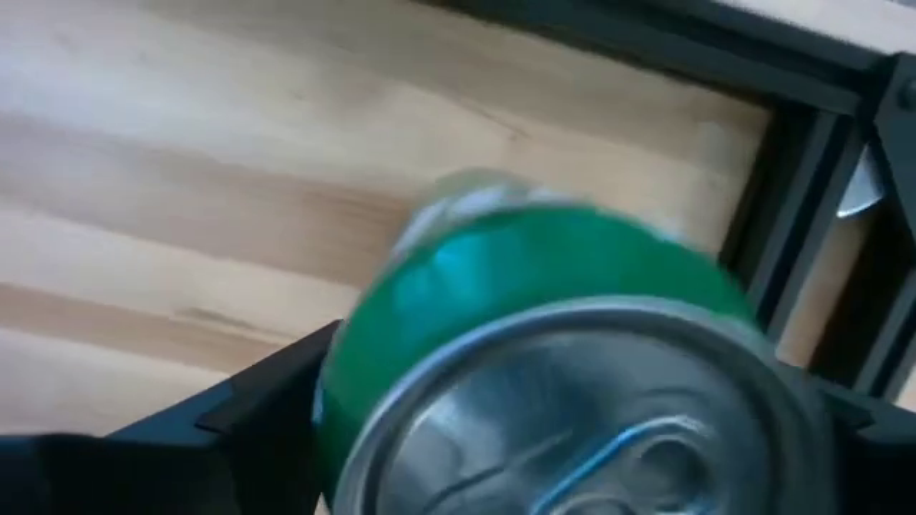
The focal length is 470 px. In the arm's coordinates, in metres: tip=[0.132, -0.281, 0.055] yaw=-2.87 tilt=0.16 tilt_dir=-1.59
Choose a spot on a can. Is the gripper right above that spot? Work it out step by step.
Can: at (554, 381)
Spot straight below the gripper: (511, 338)
Offset right in the image ≈ -0.001 m
Offset up in the image ≈ 0.013 m, ignoring height (the point only appears below the landing spot because of the viewpoint)
Image right, in the arm's axes = (cos(yaw), sin(yaw)) = (cos(-2.87), sin(-2.87)) = (-0.963, -0.268)
Image up, in the arm's axes = (-sin(yaw), cos(yaw)) = (0.268, -0.963)
Move = offset right × image right + offset up × image up = -0.001 × (-0.963, -0.268) + 0.013 × (0.268, -0.963) = (0.004, -0.012) m
Goal = tip + move = (0.132, -0.281) + (0.004, -0.012) = (0.136, -0.293) m
Length of the move = √(0.004² + (-0.012)²) = 0.013 m
Lined up (within 0.02 m)? 0.013 < 0.02, so yes
